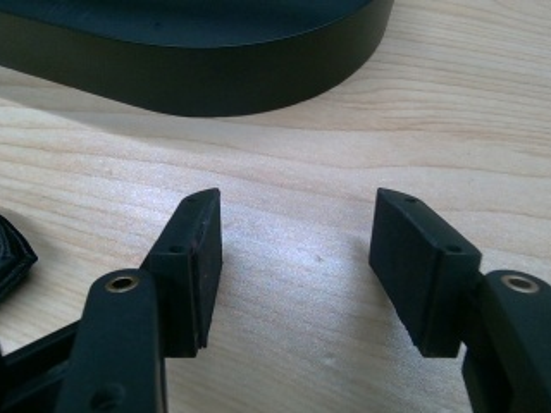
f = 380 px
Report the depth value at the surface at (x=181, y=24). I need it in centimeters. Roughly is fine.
16 cm
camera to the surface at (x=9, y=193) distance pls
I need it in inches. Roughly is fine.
5 in
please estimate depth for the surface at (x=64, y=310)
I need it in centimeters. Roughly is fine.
10 cm
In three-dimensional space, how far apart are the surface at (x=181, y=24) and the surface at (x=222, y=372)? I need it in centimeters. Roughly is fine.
14 cm
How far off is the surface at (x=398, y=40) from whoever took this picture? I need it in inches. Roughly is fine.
6 in
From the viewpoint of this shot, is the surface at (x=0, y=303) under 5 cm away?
no
